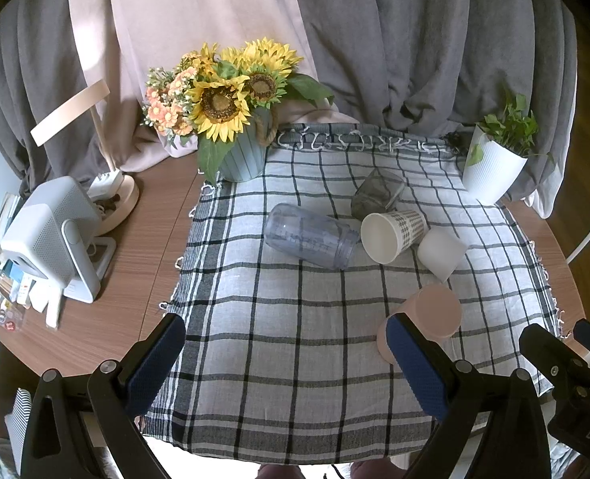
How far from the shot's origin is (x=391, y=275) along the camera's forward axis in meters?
0.34

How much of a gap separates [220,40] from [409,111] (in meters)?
0.45

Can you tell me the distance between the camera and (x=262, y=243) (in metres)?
0.38

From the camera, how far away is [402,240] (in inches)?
12.24

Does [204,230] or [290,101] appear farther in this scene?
[290,101]

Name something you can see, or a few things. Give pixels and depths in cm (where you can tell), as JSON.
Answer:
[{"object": "wooden table", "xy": [137, 261], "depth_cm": 37.0}, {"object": "white appliance", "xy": [53, 234]}]

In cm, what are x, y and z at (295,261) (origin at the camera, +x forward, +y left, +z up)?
(36.0, -0.1, -3.3)

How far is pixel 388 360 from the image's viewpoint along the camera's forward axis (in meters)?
0.26

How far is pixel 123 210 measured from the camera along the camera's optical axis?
42.0 centimetres

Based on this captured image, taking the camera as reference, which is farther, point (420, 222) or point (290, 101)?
point (290, 101)

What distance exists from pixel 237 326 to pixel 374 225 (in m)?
0.23

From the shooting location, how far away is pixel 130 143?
52.7 cm

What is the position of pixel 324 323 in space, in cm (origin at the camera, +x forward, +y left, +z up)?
(30.2, -3.9, -10.7)

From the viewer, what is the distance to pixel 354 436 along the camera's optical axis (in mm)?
209

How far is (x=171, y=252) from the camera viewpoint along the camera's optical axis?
38.1cm

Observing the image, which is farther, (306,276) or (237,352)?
(306,276)

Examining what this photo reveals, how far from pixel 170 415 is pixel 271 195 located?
39.7 centimetres

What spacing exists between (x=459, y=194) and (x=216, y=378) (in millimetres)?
571
